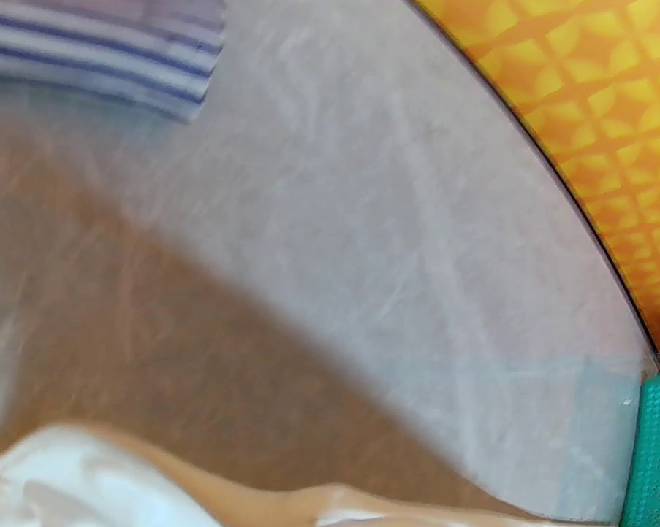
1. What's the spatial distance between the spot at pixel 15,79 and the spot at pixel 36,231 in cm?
around 5.8 centimetres
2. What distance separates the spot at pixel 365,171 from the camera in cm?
around 24.7 centimetres
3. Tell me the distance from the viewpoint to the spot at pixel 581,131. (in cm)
around 39.7 centimetres
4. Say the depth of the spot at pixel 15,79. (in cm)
around 13.7 centimetres
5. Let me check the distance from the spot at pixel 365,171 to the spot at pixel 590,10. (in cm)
around 23.1 centimetres
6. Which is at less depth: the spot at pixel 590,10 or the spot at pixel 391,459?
the spot at pixel 391,459
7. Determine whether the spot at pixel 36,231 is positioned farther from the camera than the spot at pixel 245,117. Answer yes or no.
no
